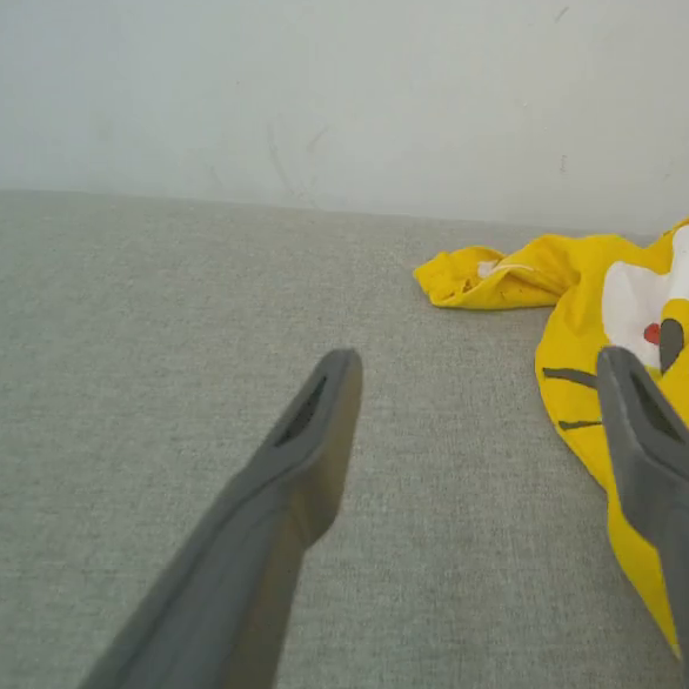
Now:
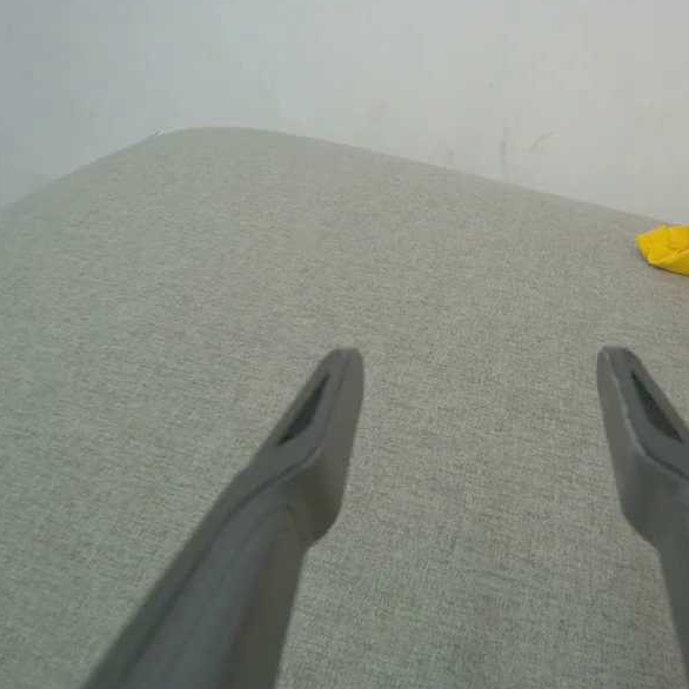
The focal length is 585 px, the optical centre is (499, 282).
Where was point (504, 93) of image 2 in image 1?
[257, 90]
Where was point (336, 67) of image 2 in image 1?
[31, 85]
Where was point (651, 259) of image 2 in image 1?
[435, 299]
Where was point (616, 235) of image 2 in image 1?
[396, 266]
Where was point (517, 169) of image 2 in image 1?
[297, 177]
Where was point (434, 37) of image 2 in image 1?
[148, 32]
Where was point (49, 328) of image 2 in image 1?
out of view
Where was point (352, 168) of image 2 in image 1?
[33, 235]
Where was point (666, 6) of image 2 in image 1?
out of view
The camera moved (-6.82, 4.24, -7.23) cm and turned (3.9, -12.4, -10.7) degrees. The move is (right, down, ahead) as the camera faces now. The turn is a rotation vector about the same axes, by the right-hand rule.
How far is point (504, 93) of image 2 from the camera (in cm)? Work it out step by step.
Same point in image 1: (257, 90)
Lens distortion: small
With the camera's turn undone = (257, 90) rotated by (-3.9, 12.4, 10.7) degrees = (430, 115)
Disparity in x = 430 - 504 = -74 px
Pixels from centre = 430 - 499 = -69 px
Depth = (focal length * move right - pixels from centre * move ahead) / disparity = (585 * (-6.82) - (-69) * (-7.23)) / (-74) = (-3989.7 - 498.87) / (-74) = -4488.57 / (-74) = 60.7 cm
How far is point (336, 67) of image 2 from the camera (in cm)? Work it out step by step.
Same point in image 1: (31, 85)
Lens distortion: too large to triangulate
Estimated depth: about 62.3 cm
